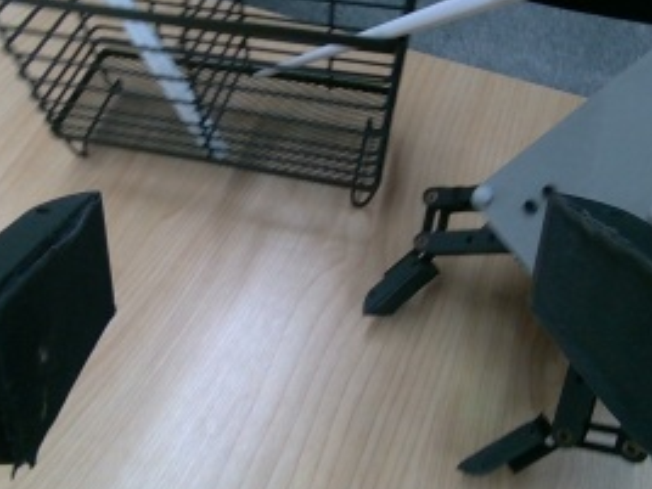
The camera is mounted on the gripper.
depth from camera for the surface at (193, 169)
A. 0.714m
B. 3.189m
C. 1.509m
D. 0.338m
D
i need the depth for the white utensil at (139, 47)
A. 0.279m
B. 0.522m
A
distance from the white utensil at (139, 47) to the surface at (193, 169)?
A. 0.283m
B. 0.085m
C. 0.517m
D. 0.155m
B
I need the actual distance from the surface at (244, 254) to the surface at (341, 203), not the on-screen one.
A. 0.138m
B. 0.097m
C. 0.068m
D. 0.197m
C
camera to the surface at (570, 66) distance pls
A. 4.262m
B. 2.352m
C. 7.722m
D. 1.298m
D
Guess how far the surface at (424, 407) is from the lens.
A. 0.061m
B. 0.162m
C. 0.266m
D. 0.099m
C
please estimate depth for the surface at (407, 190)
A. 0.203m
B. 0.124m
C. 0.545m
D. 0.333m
D
